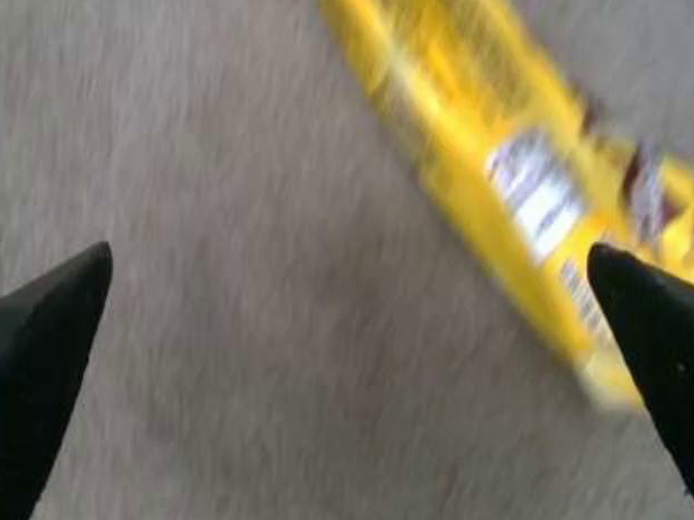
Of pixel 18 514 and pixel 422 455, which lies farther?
pixel 422 455

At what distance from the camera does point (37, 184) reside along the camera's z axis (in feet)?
0.536

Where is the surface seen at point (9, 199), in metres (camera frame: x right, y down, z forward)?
(-0.104, -0.014, 0.161)

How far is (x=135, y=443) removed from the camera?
154mm

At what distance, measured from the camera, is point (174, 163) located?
0.175m

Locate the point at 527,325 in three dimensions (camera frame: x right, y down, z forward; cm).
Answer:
(6.1, 1.7, 19.3)

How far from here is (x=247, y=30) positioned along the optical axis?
0.191 m

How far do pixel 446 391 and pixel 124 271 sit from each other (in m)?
0.106

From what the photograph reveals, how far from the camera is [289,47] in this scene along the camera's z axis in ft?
0.634

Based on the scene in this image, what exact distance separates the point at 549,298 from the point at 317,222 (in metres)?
0.078

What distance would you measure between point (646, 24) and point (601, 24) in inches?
0.83

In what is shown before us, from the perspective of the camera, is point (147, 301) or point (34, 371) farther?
point (147, 301)

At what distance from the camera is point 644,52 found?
0.230 meters

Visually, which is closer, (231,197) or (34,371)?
(34,371)

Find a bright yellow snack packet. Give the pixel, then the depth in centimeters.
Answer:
(539, 161), 18.1 centimeters

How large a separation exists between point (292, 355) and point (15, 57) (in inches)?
4.57

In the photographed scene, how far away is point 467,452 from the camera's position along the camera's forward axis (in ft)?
0.586

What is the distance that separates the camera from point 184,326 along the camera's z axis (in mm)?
166
